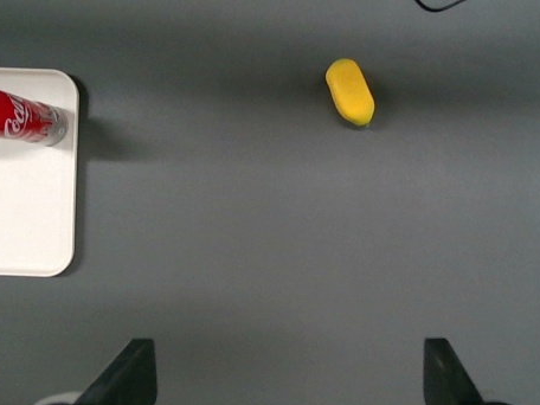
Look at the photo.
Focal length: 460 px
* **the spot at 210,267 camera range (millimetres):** 608
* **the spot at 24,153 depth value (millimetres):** 623
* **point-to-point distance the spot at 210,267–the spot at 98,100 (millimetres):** 262
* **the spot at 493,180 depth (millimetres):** 574
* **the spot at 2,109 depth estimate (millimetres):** 502
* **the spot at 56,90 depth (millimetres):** 616
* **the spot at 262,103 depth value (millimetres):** 596
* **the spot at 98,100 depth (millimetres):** 614
